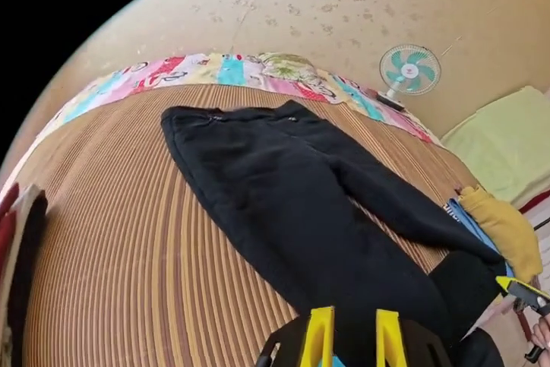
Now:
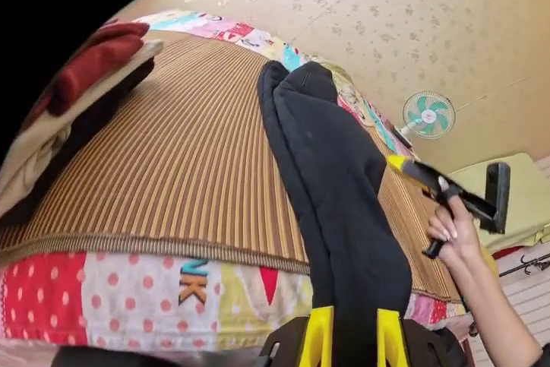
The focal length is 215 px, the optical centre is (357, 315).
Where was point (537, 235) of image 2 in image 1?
out of view
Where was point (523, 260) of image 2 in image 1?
out of view
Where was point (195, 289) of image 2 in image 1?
out of view
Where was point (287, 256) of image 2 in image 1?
out of view
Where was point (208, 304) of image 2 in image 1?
out of view
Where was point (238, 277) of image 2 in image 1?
out of view
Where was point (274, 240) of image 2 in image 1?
out of view
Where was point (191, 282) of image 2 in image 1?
out of view
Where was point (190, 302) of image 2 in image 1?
out of view
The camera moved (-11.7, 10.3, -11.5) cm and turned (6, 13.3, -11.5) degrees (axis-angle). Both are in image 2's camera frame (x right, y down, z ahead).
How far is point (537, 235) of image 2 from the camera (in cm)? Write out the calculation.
Same point in image 1: out of view, so can't triangulate
Depth by eye ≈ 165.3 cm
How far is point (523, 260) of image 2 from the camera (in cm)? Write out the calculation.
Same point in image 1: out of view, so can't triangulate
Depth by eye ≈ 184.9 cm
